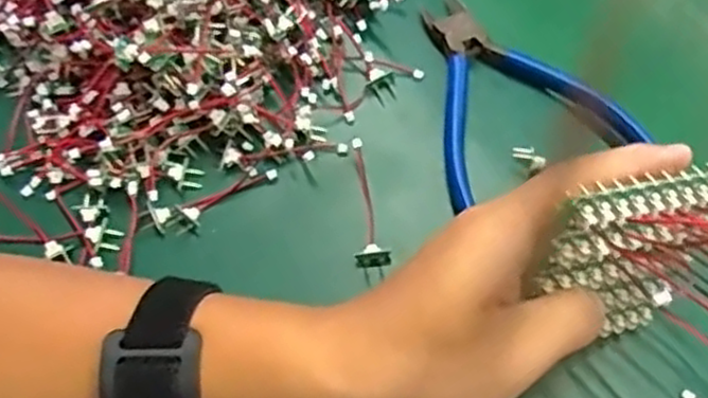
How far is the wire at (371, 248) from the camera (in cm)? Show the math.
Endpoints: (355, 138), (375, 269)
Physical size: about 6.1 cm
Size in pixels = sqrt((375 - 355)^2 + (269 - 138)^2) = 133 px
Focal length: about 780 px
Depth = focal length * physical size / size in pixels = 780 * 6.1 / 133 = 35.8 cm
